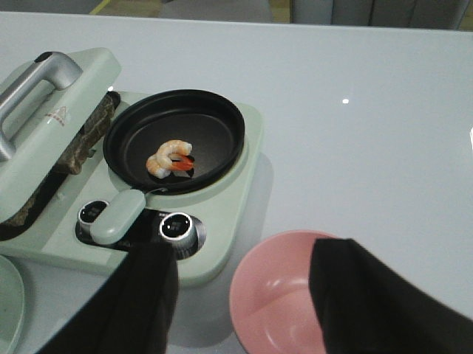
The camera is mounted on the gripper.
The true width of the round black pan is sixteen centimetres.
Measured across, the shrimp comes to five centimetres.
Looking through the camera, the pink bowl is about thirty-three centimetres away.
